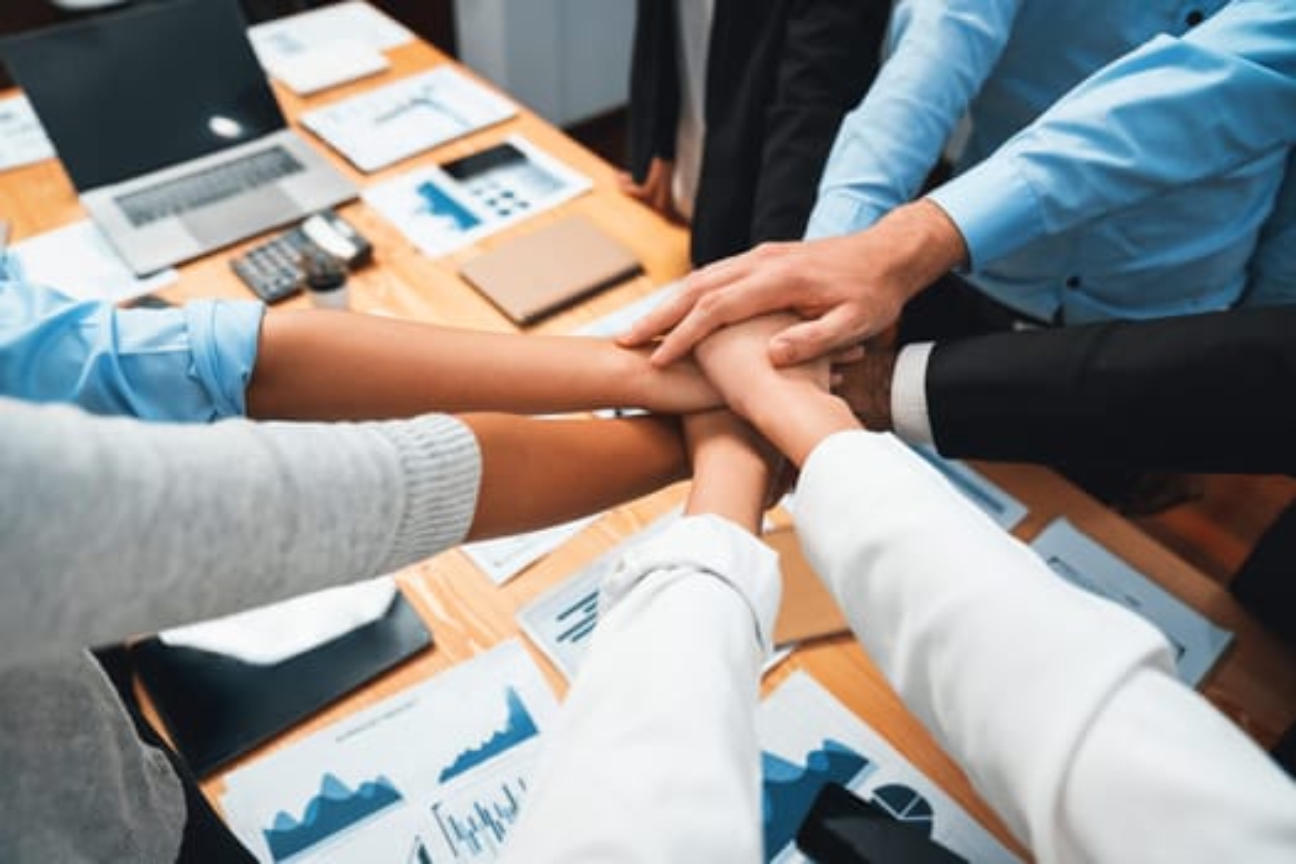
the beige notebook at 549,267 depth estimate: 1.4 meters
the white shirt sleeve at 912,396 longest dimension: 0.1 meters
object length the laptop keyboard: 0.2 meters
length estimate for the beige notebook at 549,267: 0.2 meters
